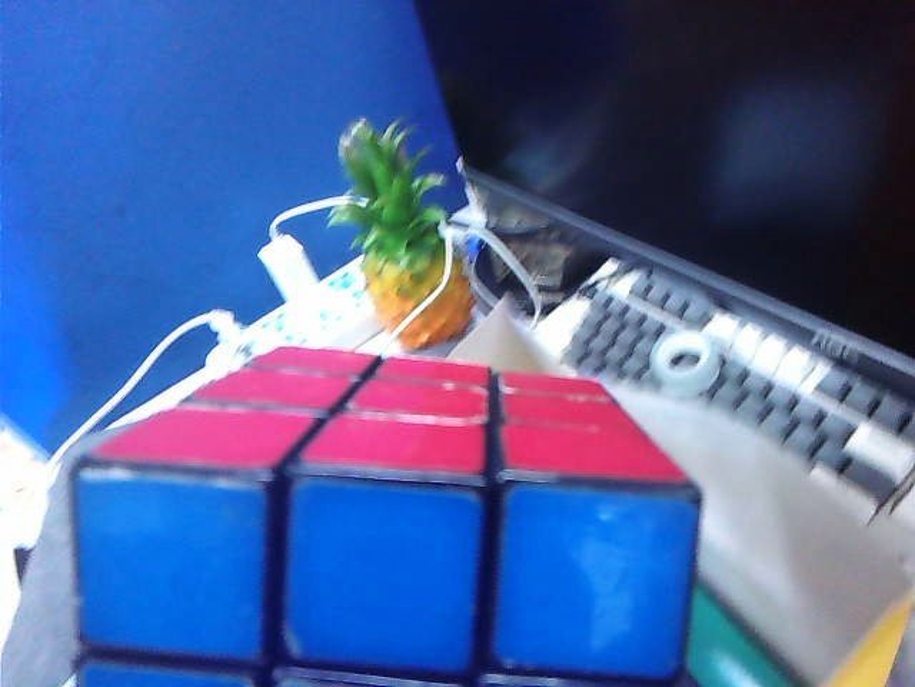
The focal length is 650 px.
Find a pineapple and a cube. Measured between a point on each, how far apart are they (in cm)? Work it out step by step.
Pineapple: at (402, 244), depth ≈ 56.4 cm
Cube: at (173, 521), depth ≈ 7.0 cm
Gap in the image plane ≈ 10.7 cm
Depth gap = 56.4 - 7.0 = 49.4 cm
Straight-line distance = √(gap in the image plane² + depth gap²) = √(10.7² + 49.4²) = 50.5 cm
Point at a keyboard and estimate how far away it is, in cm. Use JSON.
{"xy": [844, 422], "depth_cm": 42.5}
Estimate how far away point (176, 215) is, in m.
0.633
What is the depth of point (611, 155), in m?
0.373
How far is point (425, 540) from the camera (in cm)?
7.2
